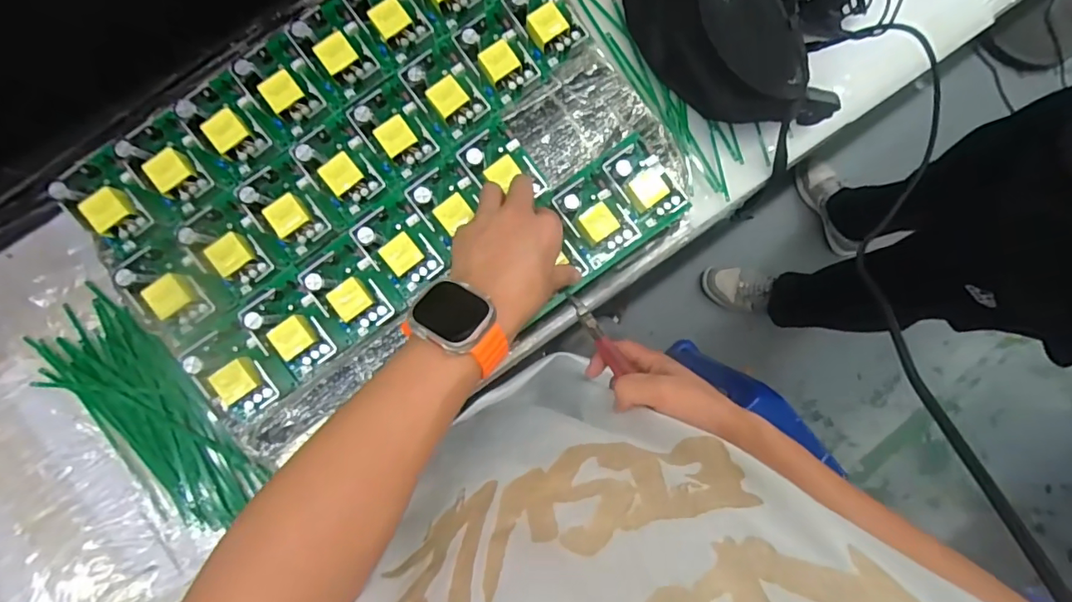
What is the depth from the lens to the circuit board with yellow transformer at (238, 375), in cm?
44.1
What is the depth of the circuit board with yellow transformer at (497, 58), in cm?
47.8
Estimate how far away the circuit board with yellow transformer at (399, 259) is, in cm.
45.9
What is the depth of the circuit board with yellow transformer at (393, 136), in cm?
46.2
